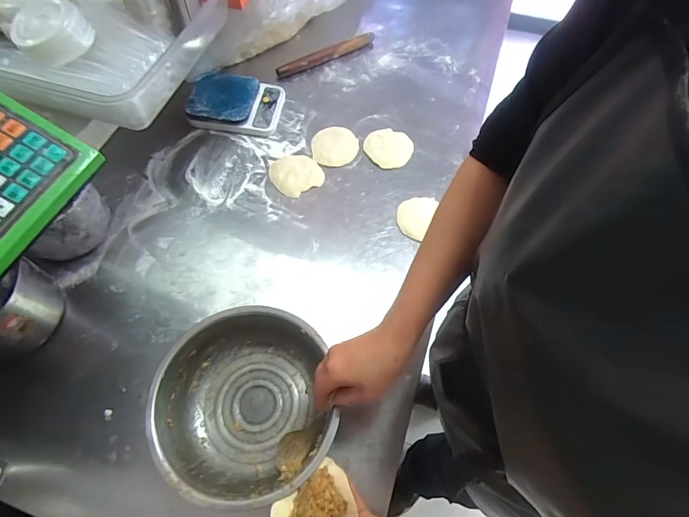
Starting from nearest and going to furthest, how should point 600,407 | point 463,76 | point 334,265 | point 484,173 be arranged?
point 600,407 < point 484,173 < point 334,265 < point 463,76

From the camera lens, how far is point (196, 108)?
0.766m

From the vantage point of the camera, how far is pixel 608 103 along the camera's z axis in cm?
20.8

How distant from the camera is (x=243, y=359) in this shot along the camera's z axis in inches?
23.02

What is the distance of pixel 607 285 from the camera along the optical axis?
0.644 feet

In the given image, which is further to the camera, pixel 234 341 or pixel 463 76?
pixel 463 76

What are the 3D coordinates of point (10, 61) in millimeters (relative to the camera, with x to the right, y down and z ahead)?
(-408, -240, 475)

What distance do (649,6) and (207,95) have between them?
763mm

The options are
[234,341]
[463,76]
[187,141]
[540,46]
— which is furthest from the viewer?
[463,76]

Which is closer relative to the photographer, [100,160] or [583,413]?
[583,413]

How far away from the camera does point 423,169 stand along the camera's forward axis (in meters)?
0.763

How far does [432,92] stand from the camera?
847 mm

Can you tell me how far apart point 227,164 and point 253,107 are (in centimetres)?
13.6

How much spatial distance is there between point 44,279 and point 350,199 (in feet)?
1.673

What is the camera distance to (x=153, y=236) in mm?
679

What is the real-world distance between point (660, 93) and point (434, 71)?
2.591ft

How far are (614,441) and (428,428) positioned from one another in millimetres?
1189

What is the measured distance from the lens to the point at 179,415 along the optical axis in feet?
1.719

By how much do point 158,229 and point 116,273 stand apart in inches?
3.95

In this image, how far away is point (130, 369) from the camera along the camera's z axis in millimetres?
577

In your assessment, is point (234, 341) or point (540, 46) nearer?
point (540, 46)

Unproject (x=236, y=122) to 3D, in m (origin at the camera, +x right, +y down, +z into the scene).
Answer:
(-0.214, -0.270, 0.772)

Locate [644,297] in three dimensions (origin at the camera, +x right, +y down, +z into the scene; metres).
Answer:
(0.140, 0.018, 0.181)
